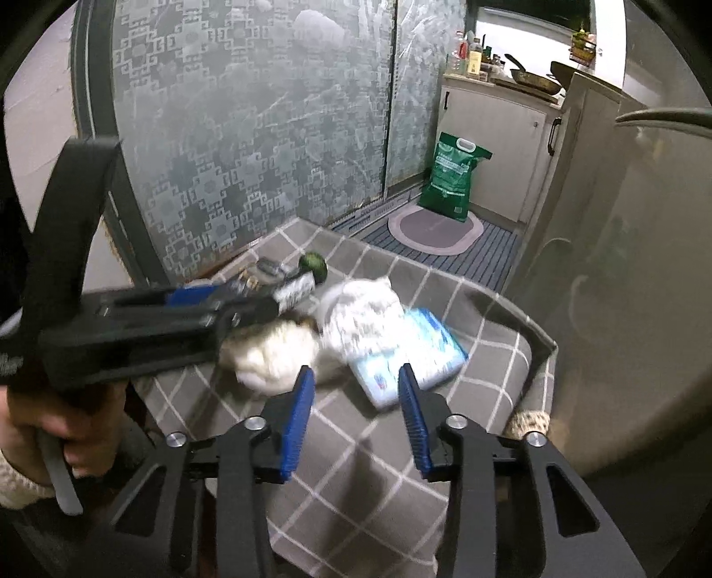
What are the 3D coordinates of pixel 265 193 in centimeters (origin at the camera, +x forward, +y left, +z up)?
(64.2, 23.1, 27.6)

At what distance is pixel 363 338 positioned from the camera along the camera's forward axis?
0.554 ft

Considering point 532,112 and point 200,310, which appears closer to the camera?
point 200,310

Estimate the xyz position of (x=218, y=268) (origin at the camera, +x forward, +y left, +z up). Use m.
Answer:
(0.248, 0.136, 0.032)

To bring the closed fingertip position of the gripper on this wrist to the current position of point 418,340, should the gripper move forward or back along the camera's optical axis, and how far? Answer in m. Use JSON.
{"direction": "forward", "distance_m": 0.049}

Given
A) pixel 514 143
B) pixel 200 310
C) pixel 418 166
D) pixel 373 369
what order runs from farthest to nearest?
pixel 418 166 > pixel 514 143 > pixel 373 369 > pixel 200 310

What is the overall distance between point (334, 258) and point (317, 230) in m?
0.045

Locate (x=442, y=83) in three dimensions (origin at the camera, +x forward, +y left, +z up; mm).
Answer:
(978, -434, 1068)

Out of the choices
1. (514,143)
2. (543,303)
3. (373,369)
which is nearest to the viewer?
(373,369)

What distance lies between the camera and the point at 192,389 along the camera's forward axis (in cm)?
16.7

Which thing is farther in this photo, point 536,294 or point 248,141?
point 248,141

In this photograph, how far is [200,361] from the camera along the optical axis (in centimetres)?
9.5

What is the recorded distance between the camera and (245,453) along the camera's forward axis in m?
0.061

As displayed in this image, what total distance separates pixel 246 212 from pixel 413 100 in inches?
36.63

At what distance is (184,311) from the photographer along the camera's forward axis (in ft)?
0.352

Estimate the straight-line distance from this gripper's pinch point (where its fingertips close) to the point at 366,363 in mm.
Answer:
38

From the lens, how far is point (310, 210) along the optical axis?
815 mm

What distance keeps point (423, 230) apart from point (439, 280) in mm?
1016

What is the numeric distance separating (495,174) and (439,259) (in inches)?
23.23

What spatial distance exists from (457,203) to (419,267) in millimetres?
1163

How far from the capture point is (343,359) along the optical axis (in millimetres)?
167

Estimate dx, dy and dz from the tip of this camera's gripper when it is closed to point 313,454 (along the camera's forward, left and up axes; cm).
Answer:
(0.2, 2.4, -4.7)

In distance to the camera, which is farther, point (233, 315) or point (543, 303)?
point (543, 303)

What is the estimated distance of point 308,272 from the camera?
203 millimetres

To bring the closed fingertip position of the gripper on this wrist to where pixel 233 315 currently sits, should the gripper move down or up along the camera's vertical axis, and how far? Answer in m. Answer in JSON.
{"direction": "up", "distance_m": 0.028}

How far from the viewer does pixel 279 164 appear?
2.055ft

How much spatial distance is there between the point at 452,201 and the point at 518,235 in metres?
0.404
